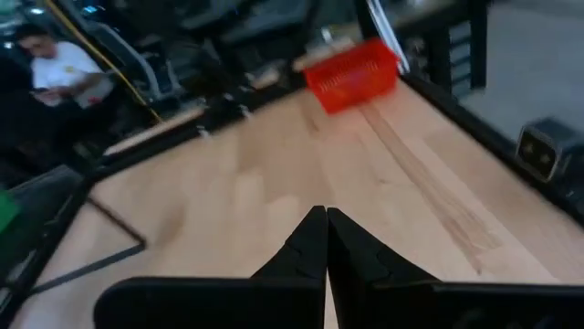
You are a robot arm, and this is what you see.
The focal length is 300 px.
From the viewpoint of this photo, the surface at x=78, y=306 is 41.0 centimetres away.
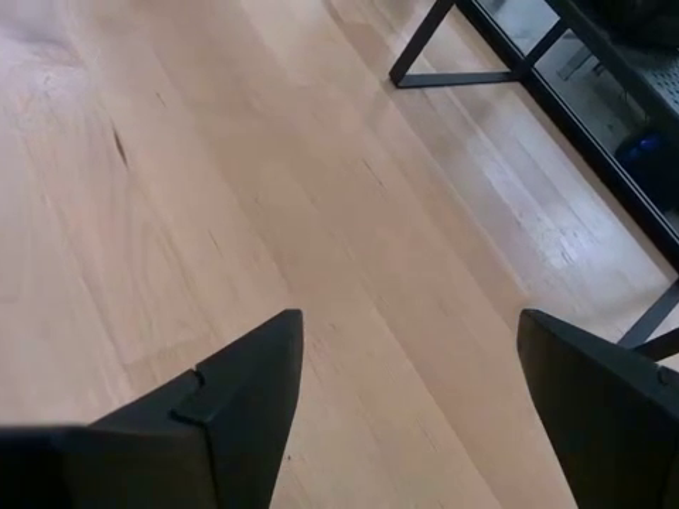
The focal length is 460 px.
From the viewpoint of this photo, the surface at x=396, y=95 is 42.1 centimetres away.
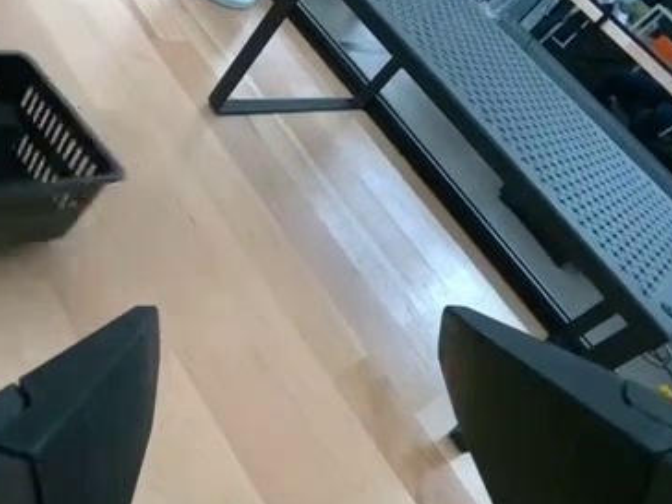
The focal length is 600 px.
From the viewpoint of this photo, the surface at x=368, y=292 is 46.1 centimetres away.
